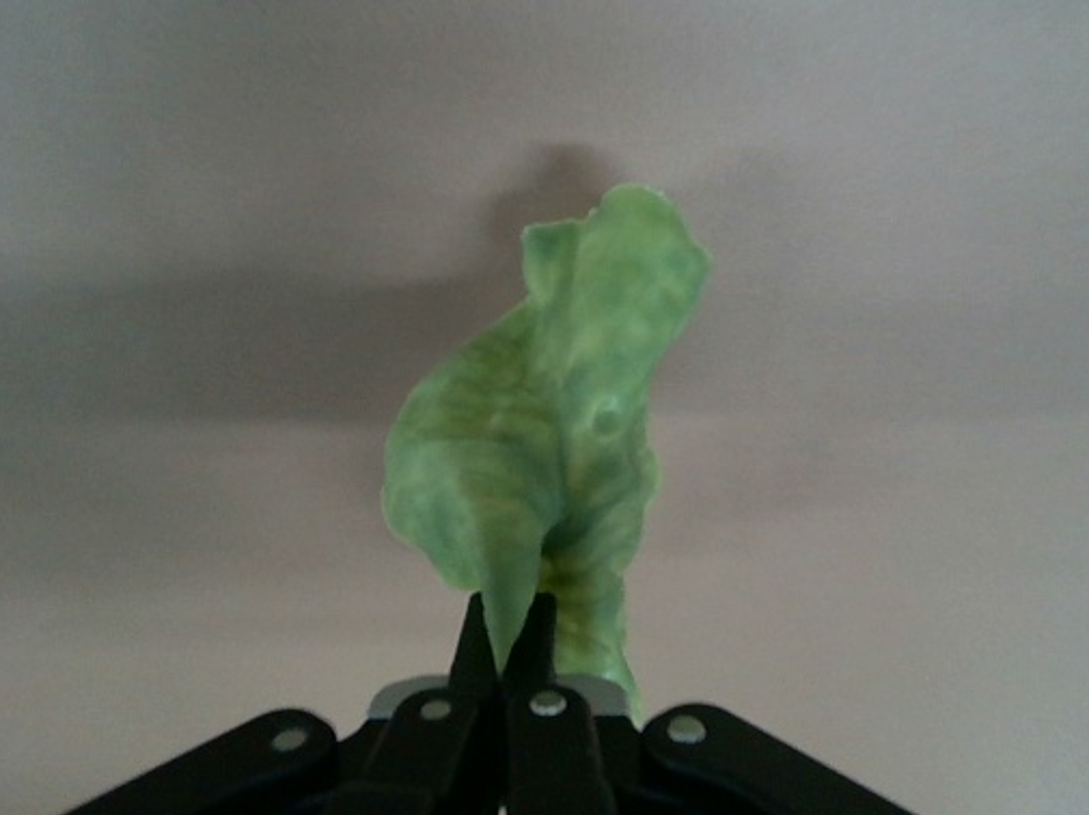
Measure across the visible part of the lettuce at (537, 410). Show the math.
Actual size ~ 8.0 cm
Edge pixels: (495, 653), (571, 220)
Apparent size = sqrt((571 - 495)**2 + (653 - 220)**2) = 440 px
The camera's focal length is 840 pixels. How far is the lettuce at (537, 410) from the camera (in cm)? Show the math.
Depth = focal length * actual size / apparent size = 840 * 8.0 / 440 = 15.3 cm
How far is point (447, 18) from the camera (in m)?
0.174
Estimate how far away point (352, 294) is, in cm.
20.7
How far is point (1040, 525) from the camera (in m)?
0.253
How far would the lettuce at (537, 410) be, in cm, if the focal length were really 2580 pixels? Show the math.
Depth = focal length * actual size / apparent size = 2580 * 8.0 / 440 = 46.9 cm
